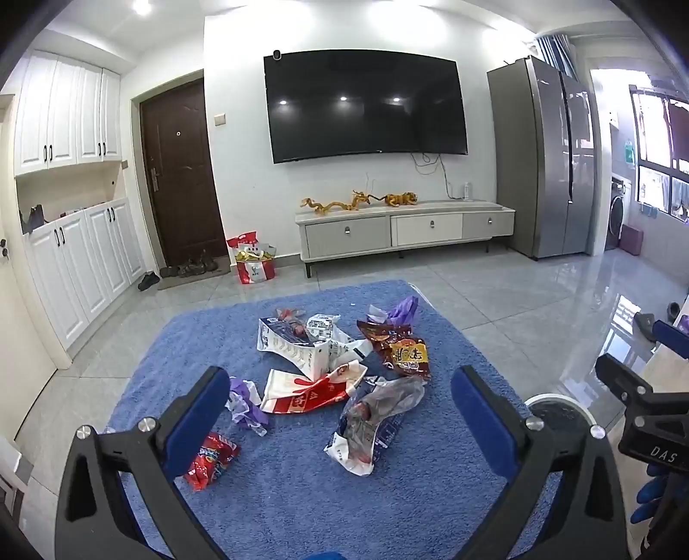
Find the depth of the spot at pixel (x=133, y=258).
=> Looks like 2.02 metres.
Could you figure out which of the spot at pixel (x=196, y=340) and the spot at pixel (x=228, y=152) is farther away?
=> the spot at pixel (x=228, y=152)
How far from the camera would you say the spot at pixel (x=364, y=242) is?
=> Roughly 1.81 metres.
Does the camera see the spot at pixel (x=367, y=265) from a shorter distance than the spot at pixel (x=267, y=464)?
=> No
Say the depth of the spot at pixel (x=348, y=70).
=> Estimated at 1.44 metres.
